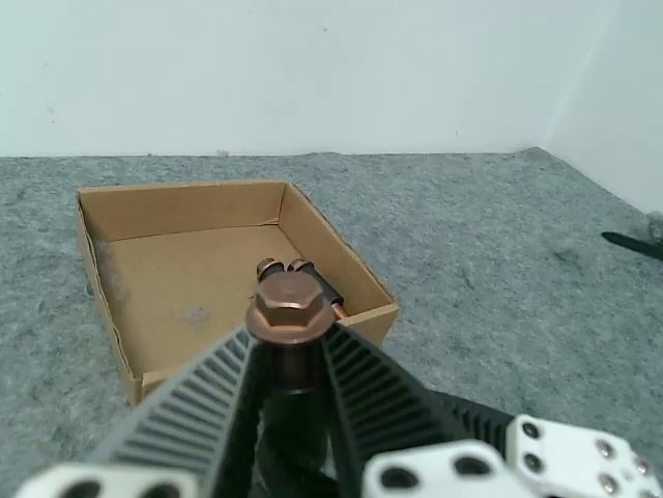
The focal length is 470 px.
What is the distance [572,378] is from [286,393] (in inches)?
14.50

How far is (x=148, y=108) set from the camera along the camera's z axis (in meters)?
0.511

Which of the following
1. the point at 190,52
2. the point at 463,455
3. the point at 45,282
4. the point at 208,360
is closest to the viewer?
the point at 463,455

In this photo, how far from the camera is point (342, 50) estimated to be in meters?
0.565

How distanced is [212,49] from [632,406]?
1.722 feet

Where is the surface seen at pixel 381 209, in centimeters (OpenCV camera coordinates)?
(6.0, -5.1, 55.0)

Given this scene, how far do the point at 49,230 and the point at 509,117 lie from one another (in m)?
0.683

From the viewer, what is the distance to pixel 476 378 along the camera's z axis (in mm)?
384

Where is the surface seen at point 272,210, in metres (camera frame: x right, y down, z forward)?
(-0.058, -0.042, 0.467)

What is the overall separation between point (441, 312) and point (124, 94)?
392 millimetres

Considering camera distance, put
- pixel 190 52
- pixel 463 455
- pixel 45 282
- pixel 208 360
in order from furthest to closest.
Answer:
pixel 190 52 → pixel 45 282 → pixel 208 360 → pixel 463 455

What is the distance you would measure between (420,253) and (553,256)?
17.4 centimetres

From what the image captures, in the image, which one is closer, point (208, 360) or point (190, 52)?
point (208, 360)

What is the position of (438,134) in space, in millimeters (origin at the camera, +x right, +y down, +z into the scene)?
(168, -183, 728)

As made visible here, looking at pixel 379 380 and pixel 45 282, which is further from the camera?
pixel 45 282

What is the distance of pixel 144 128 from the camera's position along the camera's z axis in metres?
0.524

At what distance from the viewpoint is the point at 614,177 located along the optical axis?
770 mm

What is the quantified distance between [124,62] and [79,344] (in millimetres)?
296

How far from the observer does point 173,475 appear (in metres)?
0.071

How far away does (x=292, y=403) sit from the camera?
0.127 metres

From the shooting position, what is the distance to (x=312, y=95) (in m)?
0.587

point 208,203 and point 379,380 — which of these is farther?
point 208,203

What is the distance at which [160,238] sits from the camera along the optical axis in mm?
421
